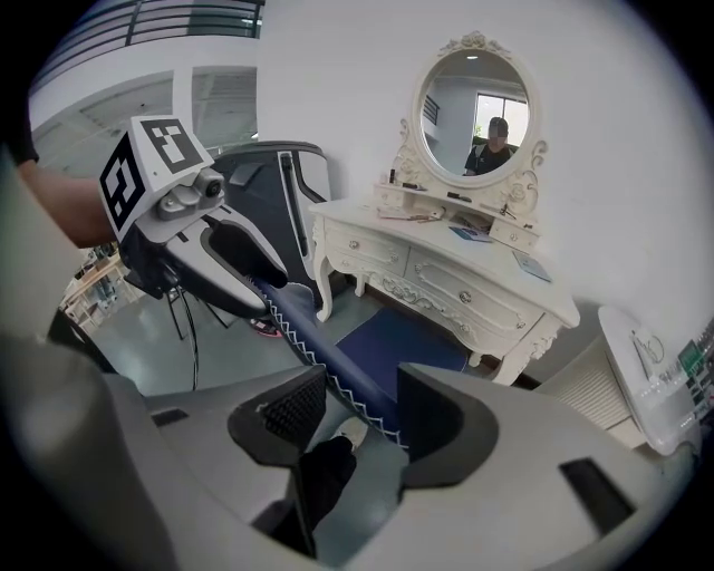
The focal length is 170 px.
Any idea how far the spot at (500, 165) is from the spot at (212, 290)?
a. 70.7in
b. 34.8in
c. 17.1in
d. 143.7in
b
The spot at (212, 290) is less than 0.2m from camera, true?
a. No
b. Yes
b
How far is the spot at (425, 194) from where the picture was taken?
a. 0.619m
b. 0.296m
a
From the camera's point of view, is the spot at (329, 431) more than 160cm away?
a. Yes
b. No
b
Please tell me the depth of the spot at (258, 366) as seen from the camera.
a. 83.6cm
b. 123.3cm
a
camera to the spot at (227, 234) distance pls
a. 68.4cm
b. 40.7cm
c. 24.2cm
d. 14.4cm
d
